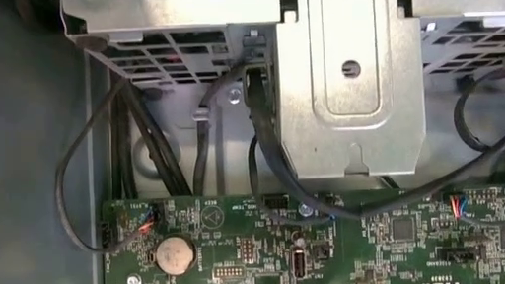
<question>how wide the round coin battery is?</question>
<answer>Roughly 2.0 cm.</answer>
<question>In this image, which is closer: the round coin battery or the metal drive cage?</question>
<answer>The metal drive cage.</answer>
